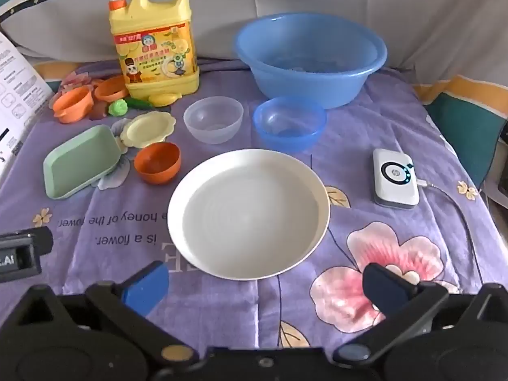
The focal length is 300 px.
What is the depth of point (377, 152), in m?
0.386
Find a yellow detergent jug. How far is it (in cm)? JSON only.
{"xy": [153, 39], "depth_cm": 43.1}
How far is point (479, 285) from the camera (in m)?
0.267
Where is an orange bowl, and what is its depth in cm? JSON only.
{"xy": [157, 163], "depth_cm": 39.9}
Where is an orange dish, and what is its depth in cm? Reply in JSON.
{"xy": [74, 104], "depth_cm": 54.2}
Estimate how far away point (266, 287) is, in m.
0.295
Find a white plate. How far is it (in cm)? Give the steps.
Position in the image: (247, 214)
Edges: (167, 214), (329, 214)
Span in the image = 329 - 167 = 162 px
Actual span: about 18.7 cm
Distance = focal length * actual span / span in the image = 300 * 18.7 / 162 = 34.6 cm
